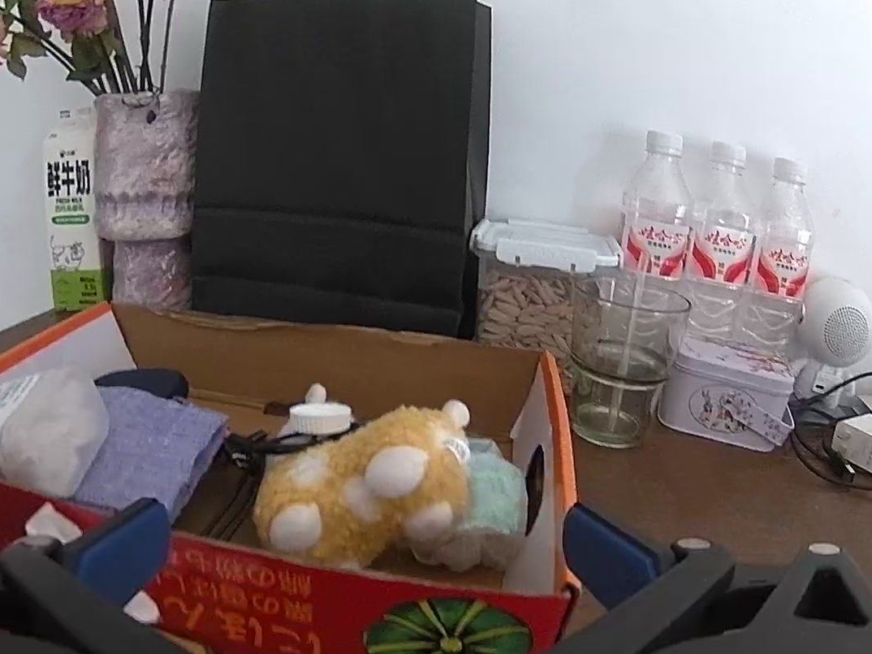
In standard image coordinates, where y grows downward, which of the yellow plush toy or the white bottle cap near (657, 143) has the smaller y value?
1: the white bottle cap 2: the yellow plush toy
Answer: 1
Turn the image upside down: which of the white bottle cap near (657, 143) or the yellow plush toy would now appear higher?
1: the yellow plush toy 2: the white bottle cap
Answer: 1
If the white bottle cap near (657, 143) tows the yellow plush toy behind it, which way is the pair heading in the image, right or left?
1: right 2: left
Answer: 1
If a grayscale depth render shows close things white and distant things black, which would be whiter, the white bottle cap near (657, 143) or the yellow plush toy?
1: the white bottle cap 2: the yellow plush toy
Answer: 2
Suppose a sheet of paper hides the photo's right half. Would most of the white bottle cap near (657, 143) be hidden?
1: yes 2: no
Answer: 1
